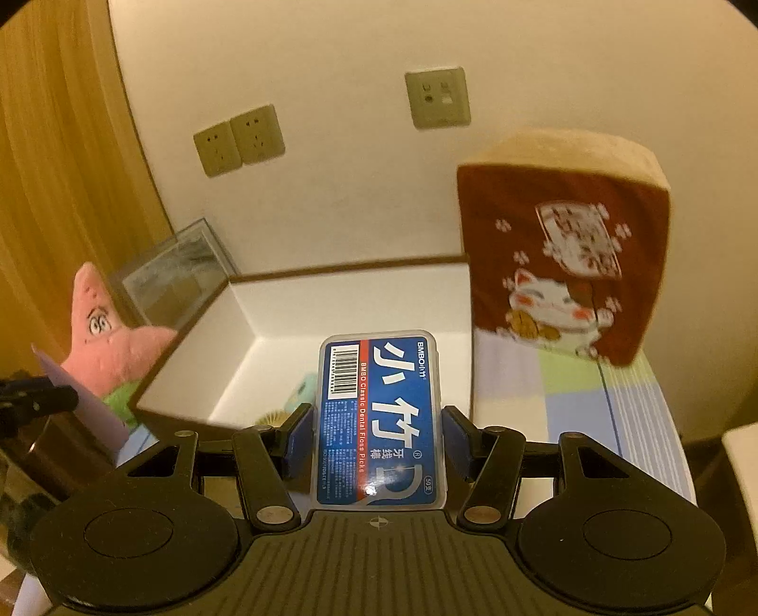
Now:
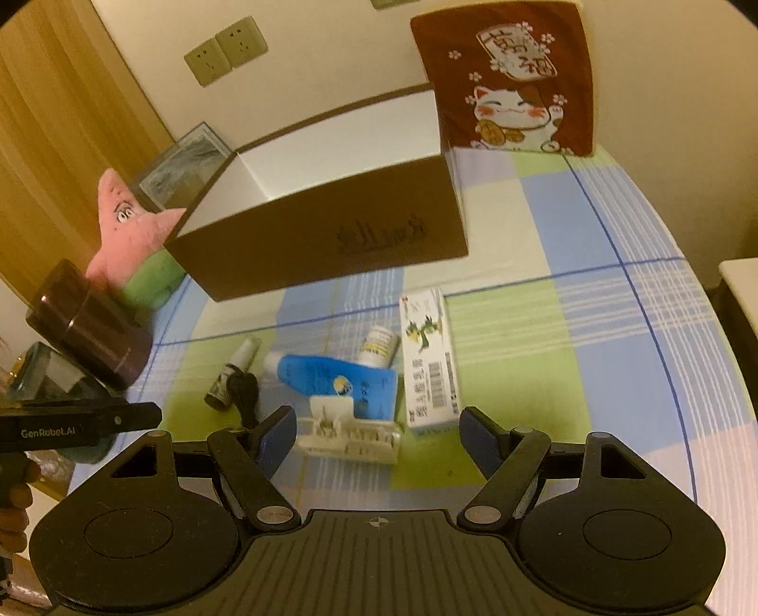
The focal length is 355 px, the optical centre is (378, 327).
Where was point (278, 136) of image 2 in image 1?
[276, 277]
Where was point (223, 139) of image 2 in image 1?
[223, 243]
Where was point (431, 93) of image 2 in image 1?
[465, 267]
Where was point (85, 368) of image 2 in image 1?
[39, 485]
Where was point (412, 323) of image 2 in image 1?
hidden
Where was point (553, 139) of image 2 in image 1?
[593, 345]
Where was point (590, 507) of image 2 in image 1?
on the gripper
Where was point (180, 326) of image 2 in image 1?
hidden
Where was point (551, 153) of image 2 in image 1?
[585, 359]
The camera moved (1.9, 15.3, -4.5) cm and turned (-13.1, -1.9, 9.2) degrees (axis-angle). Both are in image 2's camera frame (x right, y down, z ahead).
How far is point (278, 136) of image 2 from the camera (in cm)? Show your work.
In image 1: (276, 277)
Lens distortion: too large to triangulate
Estimated depth ~ 48.5 cm
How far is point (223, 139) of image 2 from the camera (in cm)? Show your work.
In image 1: (223, 243)
Lens distortion: too large to triangulate
Estimated depth ~ 64.8 cm
